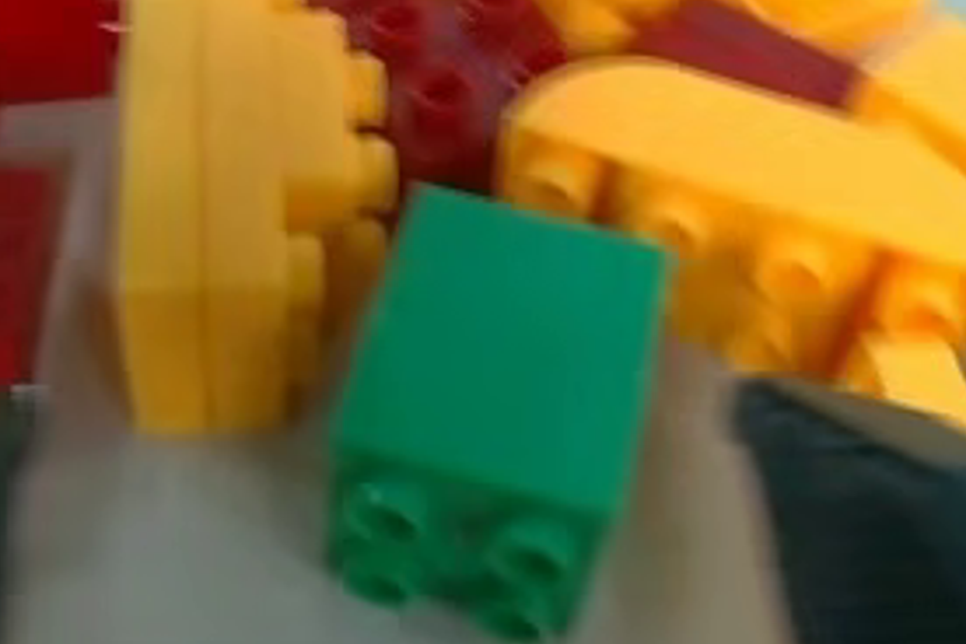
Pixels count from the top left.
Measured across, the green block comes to 3.1 cm.
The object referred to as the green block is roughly 4.5 cm long.
